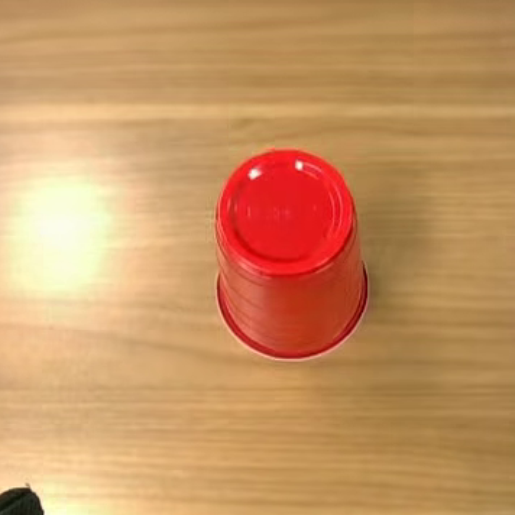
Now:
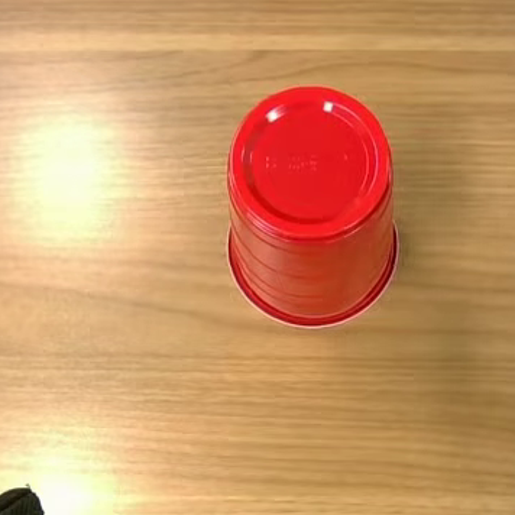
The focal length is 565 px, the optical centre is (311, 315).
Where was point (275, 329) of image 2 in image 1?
[259, 362]
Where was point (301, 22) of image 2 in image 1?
[281, 94]
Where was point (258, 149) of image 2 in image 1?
[241, 201]
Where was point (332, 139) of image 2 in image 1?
[302, 192]
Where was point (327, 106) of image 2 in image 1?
[298, 164]
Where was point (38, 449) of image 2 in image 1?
[40, 476]
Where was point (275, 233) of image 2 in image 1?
[256, 271]
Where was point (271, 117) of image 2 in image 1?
[252, 175]
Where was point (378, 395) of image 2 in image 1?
[353, 421]
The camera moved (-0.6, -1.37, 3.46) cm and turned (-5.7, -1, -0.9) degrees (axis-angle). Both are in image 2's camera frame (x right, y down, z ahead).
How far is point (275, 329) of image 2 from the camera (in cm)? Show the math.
In image 1: (259, 362)
Lens distortion: small
Corrected for the turn = (259, 362) rotated by (5.7, 1, 0.9) degrees = (269, 305)
Parallax in y = 305 − 329 = -24 px
Pixels from centre = 305 − 315 = -10 px
Depth = (focal length × move down − pixels from centre × move ahead) ÷ parallax = (565 × (-1.37) − (-10) × 3.46) ÷ (-24) = (-774.05 − (-34.6)) ÷ (-24) = -739.45 ÷ (-24) = 30.8 cm
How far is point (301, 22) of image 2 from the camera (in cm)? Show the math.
In image 1: (281, 94)
Lens distortion: small
Corrected for the turn = (281, 94) rotated by (5.7, 1, 0.9) degrees = (294, 26)
Parallax in x = 294 − 301 = -7 px, too small to triangulate
Depth ≈ 34.8 cm
